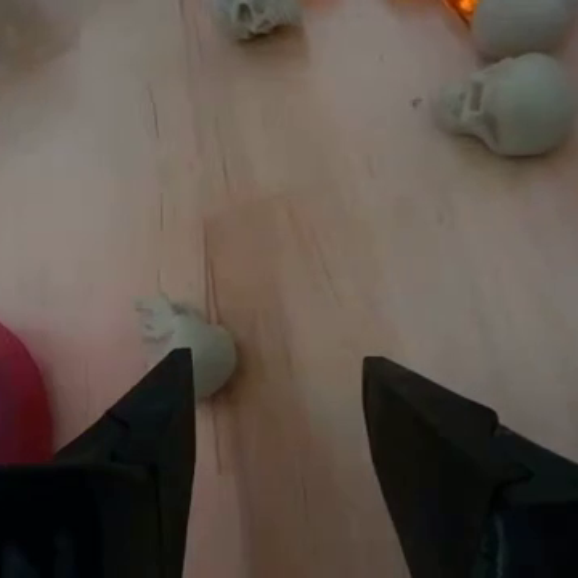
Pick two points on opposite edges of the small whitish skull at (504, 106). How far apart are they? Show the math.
Physical span ≈ 2.2 cm
Edge pixels: (491, 66), (521, 154)
Span in pixels = √((521 − 491)² + (154 − 66)²) = 93 px
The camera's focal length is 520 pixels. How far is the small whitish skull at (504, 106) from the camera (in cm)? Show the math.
Depth = focal length × physical span ÷ span in pixels = 520 × 2.2 ÷ 93 = 12.3 cm
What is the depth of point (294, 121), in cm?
15.9
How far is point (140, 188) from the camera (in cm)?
17.3
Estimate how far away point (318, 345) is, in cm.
13.0
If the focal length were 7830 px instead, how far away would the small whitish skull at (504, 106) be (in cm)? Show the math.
Depth = focal length × physical span ÷ span in pixels = 7830 × 2.2 ÷ 93 = 185.2 cm
